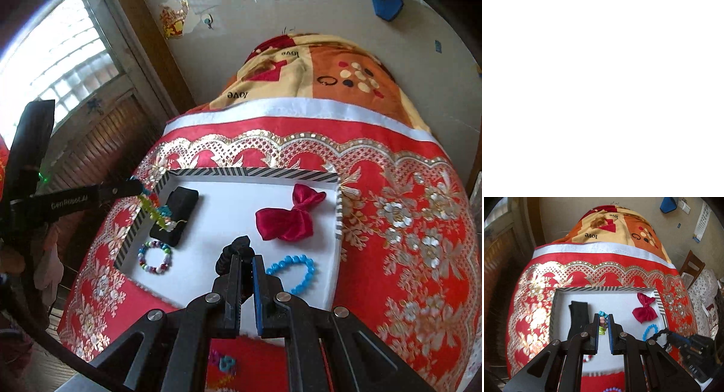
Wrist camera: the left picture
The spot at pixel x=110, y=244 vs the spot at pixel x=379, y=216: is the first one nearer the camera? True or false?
false
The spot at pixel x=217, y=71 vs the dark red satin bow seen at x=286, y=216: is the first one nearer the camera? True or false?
false
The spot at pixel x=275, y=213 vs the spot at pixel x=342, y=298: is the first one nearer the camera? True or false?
false
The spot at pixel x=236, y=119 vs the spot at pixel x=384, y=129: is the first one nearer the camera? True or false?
false
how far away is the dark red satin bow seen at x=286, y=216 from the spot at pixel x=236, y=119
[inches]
10.5 in
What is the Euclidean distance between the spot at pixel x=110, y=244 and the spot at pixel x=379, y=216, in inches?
20.9 in
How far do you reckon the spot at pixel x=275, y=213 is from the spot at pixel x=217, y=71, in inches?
26.9 in
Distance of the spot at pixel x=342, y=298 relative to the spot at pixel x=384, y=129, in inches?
12.1 in
